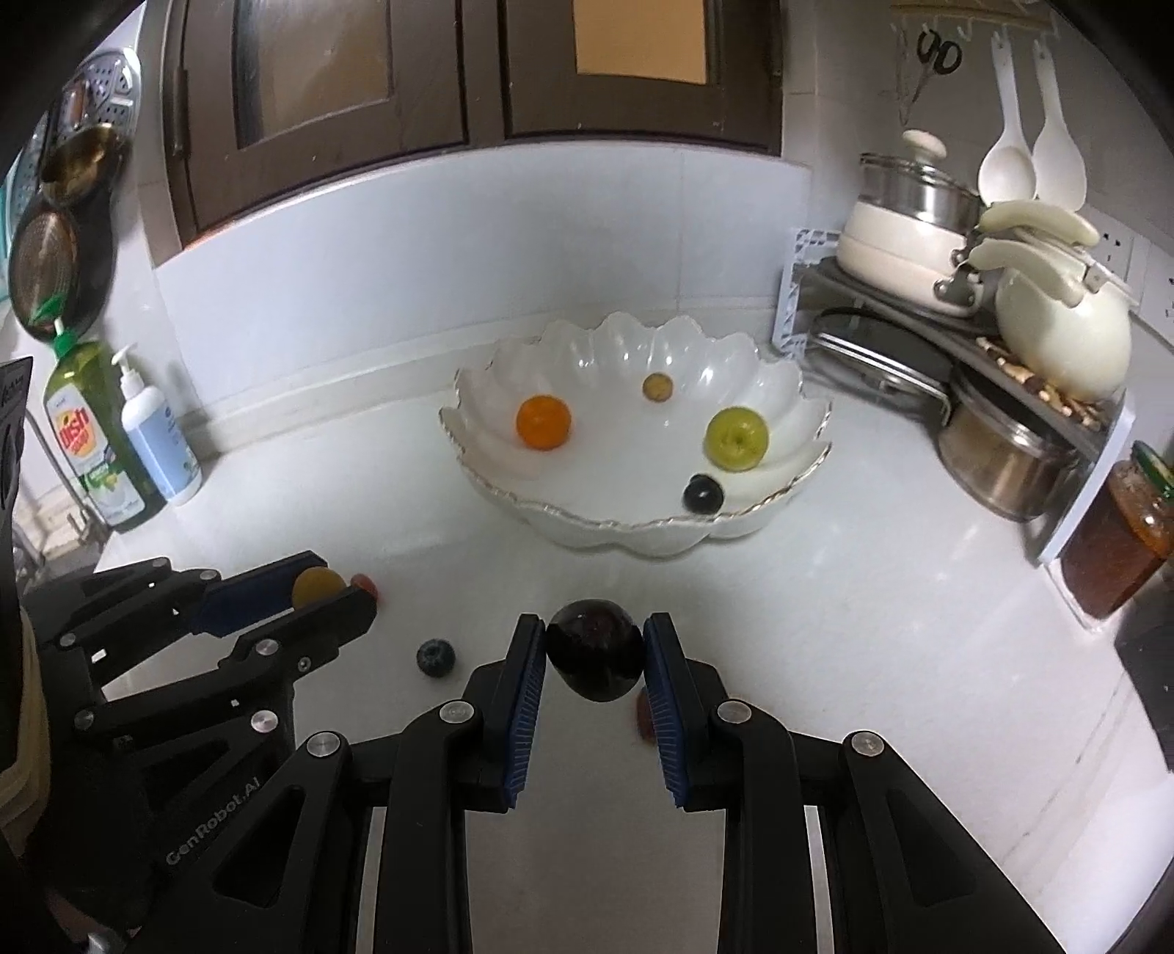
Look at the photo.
object width the dark grape seen at (593, 641):
0.02 m
viewer distance to the white bowl seen at (613, 485):
0.33 m
